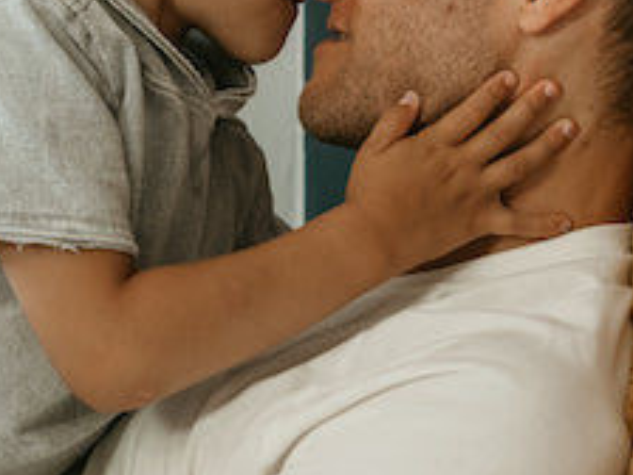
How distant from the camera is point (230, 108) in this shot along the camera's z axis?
1.41 meters

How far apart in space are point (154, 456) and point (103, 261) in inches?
6.3

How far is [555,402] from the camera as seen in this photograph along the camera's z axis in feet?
3.41

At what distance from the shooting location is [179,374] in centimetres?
115

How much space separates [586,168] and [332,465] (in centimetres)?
28

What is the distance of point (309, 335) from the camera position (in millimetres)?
1259

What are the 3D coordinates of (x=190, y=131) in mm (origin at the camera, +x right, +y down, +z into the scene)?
(-91, -76, 1330)

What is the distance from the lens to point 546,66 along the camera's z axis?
1184mm

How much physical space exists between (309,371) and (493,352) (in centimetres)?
15

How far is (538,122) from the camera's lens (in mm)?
1192

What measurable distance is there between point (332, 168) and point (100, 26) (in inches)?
57.4

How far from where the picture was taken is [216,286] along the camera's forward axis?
1155mm

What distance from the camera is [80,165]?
1168mm

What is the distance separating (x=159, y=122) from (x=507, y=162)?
10.4 inches

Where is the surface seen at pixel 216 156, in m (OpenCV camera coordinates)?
(-0.08, -0.06, 1.41)

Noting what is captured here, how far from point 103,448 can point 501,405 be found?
401mm

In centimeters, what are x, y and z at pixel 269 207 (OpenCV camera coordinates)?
(-4, -2, 150)

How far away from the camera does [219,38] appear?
141 centimetres
